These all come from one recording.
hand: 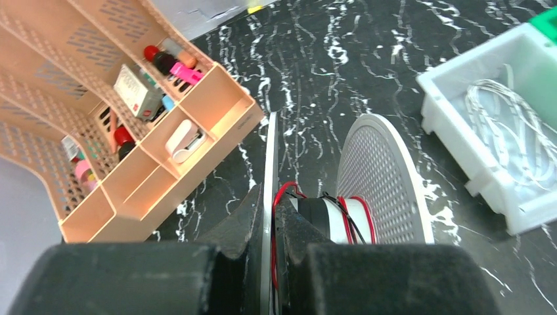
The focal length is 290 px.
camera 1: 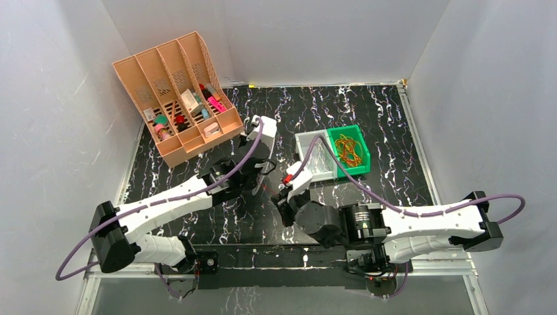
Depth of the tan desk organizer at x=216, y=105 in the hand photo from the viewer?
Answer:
about 45.7 cm
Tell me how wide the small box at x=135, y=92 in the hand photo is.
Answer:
about 5.9 cm
